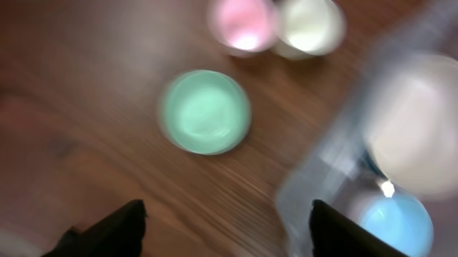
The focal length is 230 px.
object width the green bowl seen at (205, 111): 141 mm
